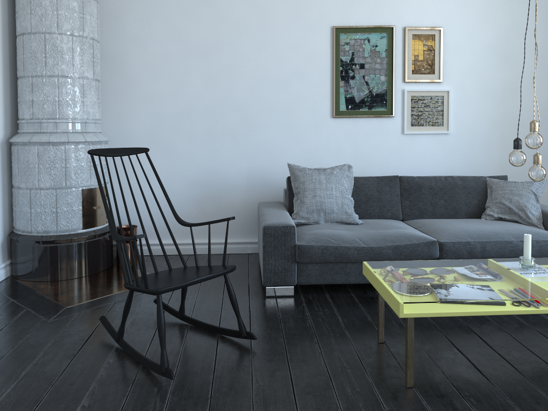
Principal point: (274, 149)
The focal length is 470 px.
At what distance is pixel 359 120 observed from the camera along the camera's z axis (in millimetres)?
4259

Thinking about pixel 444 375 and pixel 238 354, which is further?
pixel 238 354

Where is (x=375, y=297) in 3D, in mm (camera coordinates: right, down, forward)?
(672, 975, 3104)

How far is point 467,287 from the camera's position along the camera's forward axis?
9.93 m

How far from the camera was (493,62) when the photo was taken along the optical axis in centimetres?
432

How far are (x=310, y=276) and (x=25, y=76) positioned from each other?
2.53m

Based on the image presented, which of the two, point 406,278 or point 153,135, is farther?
point 406,278

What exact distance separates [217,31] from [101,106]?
1203mm

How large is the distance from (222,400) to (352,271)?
1.42 metres

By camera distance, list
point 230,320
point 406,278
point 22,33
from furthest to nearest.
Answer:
point 406,278 → point 22,33 → point 230,320

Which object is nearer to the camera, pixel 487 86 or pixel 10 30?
pixel 10 30

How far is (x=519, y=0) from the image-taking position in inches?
170

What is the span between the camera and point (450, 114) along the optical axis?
4287 mm

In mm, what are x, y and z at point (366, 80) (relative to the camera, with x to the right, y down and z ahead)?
(837, -625, 4248)

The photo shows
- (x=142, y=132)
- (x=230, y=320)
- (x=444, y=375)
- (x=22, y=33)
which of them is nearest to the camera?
(x=444, y=375)

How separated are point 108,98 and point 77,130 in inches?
24.8

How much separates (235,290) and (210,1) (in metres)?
2.45

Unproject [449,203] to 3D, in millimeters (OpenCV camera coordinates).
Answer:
(1443, 447, 3880)

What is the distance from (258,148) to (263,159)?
0.11m

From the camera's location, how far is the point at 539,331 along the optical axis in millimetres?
2573

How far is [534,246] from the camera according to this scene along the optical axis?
3163 mm

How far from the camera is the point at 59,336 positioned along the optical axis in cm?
253

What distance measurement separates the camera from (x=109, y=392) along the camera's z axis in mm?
1994
